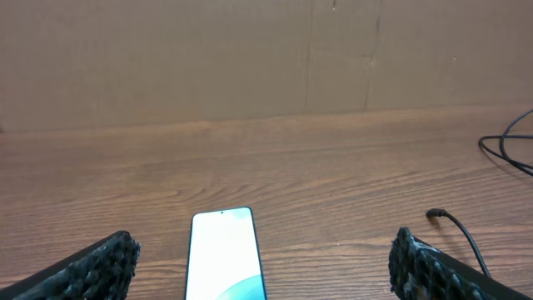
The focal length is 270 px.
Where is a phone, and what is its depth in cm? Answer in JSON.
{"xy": [225, 273], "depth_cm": 27.1}
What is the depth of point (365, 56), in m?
0.591
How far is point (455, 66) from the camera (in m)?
0.620
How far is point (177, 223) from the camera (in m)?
0.344
